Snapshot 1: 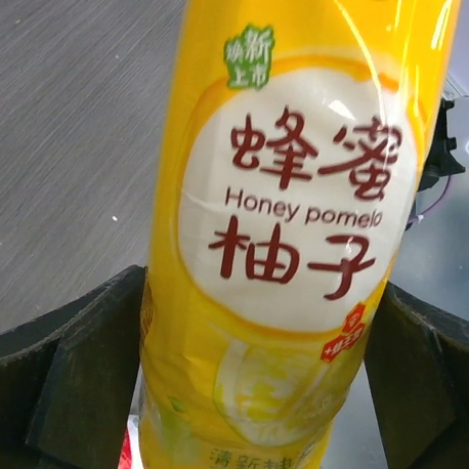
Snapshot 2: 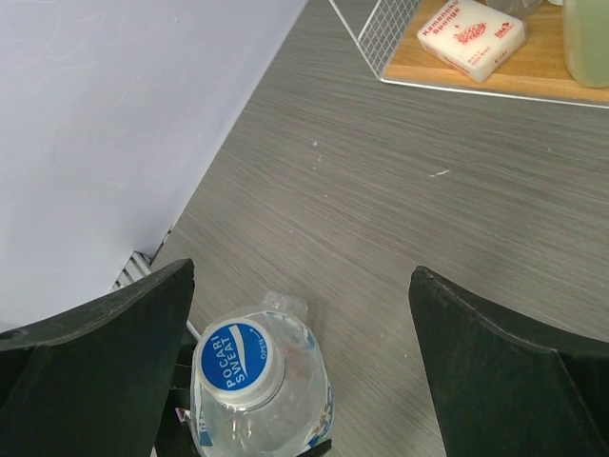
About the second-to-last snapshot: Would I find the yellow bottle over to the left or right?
Right.

